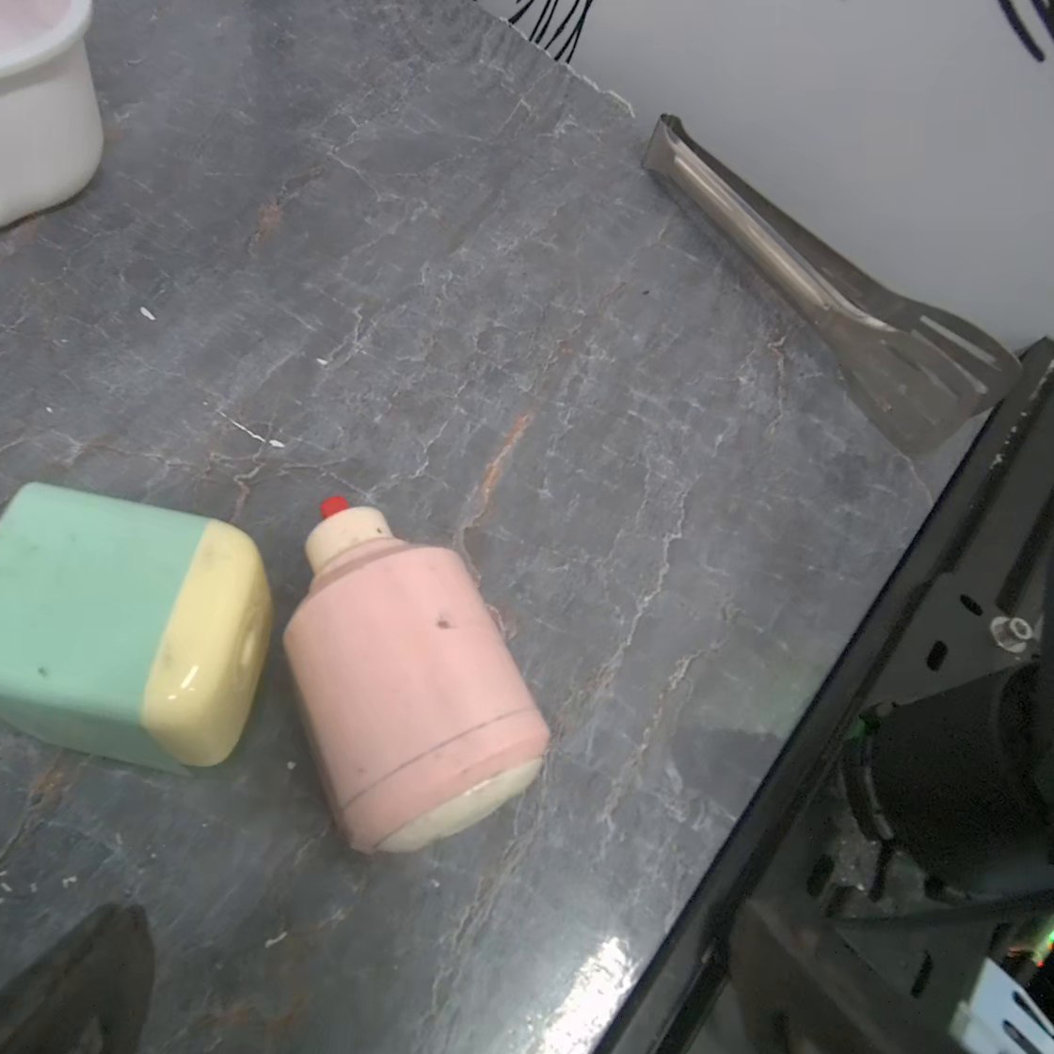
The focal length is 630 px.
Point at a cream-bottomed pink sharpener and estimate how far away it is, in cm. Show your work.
Pixel: (410, 683)
Edge pixels: (301, 710), (494, 617)
Apparent size = sqrt((494 - 301)^2 + (710 - 617)^2) = 214 px
True size: about 5.4 cm
Depth = focal length * true size / apparent size = 630 * 5.4 / 214 = 15.9 cm
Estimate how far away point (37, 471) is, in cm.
25.1
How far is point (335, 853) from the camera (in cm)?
21.1
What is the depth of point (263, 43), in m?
0.391
